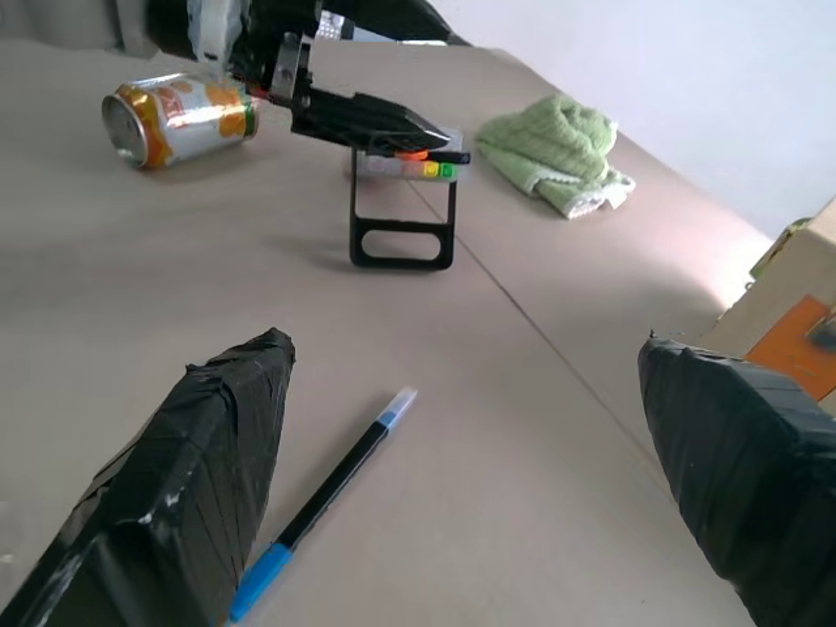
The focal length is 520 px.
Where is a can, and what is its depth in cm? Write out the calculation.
Location: (180, 114)
Edges: (170, 74), (191, 158)
Size in the image = √((191 - 170)² + (158 - 74)²) = 87 px
Physical size ≈ 6.3 cm
Distance from the camera = focal length · physical size / size in the image = 520 · 6.3 / 87 = 37.7 cm
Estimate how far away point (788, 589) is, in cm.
6.3
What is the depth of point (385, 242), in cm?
39.1
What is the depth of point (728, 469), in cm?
7.2
